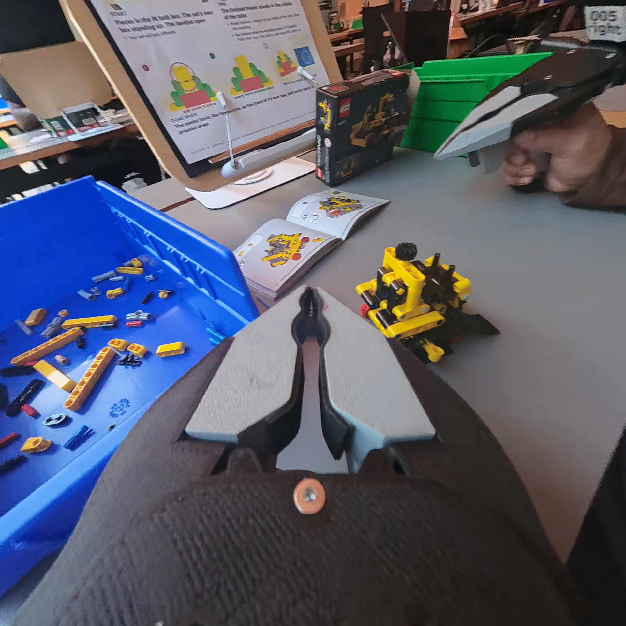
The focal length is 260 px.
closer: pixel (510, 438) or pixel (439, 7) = pixel (510, 438)
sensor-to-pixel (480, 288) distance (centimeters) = 24.0
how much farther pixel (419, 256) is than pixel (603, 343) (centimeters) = 9.5
